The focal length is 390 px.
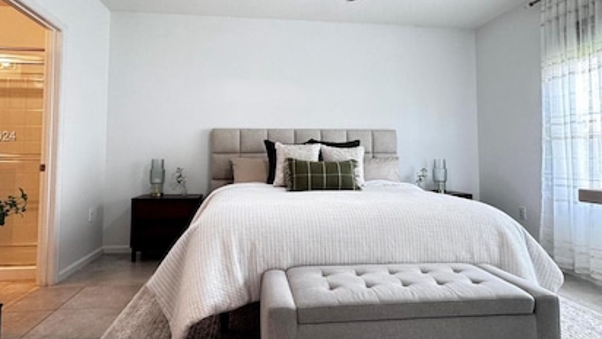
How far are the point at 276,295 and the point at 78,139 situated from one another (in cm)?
276

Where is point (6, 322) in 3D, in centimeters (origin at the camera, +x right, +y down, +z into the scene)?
(-181, 93, 247)

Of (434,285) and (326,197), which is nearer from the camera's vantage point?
(434,285)

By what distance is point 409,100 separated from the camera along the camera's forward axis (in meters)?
4.63

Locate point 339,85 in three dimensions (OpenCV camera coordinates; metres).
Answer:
(0.45, -0.99, 4.50)

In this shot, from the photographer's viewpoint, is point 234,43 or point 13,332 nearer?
point 13,332

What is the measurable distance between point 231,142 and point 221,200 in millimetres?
1790

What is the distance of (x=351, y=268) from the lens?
203cm

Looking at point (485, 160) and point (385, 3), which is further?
point (485, 160)

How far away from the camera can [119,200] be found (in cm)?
417

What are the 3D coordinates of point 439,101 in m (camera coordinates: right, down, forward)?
(1.67, -0.83, 4.70)

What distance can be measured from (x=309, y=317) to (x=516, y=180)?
340 cm

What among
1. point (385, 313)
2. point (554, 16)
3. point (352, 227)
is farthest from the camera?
point (554, 16)

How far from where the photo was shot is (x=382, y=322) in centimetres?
164

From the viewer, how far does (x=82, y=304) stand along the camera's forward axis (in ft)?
9.04

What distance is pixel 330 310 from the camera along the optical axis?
5.28ft

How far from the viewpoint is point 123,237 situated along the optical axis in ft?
13.7

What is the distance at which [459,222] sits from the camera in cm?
223

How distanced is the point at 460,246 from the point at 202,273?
139 centimetres

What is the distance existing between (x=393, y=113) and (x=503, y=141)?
1209 millimetres

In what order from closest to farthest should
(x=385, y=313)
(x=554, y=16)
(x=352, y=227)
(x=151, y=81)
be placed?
(x=385, y=313)
(x=352, y=227)
(x=554, y=16)
(x=151, y=81)

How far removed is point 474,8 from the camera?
401cm

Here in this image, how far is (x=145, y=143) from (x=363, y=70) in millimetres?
2589
